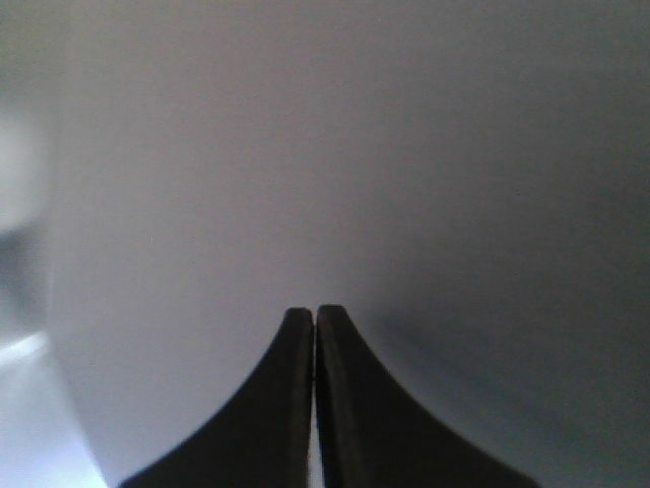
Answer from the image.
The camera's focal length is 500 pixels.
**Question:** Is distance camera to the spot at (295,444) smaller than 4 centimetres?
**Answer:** Nope.

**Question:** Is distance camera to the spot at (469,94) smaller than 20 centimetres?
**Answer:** Yep.

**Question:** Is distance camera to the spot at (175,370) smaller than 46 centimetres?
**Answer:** Yep.

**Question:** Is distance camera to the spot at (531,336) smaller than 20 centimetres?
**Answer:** Yep.

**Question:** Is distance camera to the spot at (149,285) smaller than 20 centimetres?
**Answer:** Nope.

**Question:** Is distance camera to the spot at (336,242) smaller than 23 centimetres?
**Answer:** Yep.

